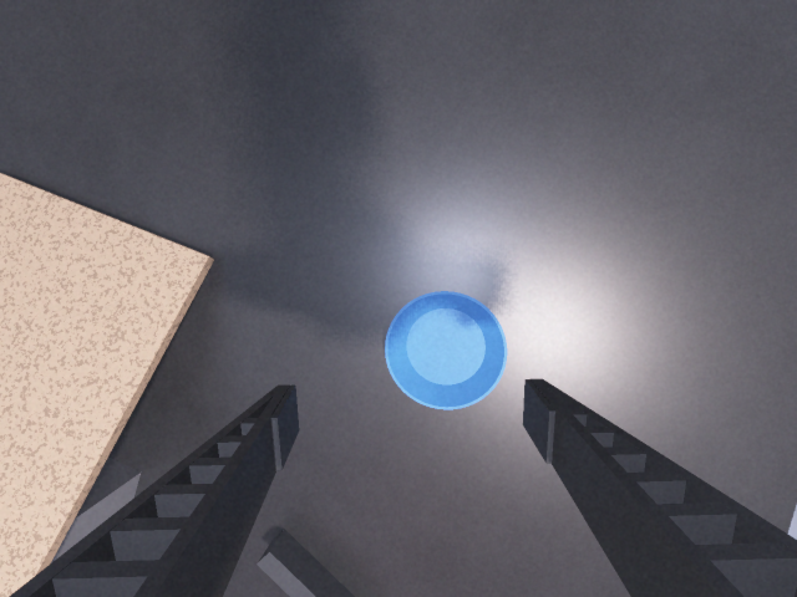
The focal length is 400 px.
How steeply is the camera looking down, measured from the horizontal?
around 79°

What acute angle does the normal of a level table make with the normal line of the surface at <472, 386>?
around 46°

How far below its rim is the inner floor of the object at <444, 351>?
around 0.010 m

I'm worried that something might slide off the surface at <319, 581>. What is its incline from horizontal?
around 90°

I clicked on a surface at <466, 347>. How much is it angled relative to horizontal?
around 0°

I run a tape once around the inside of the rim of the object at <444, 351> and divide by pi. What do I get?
around 0.063 m

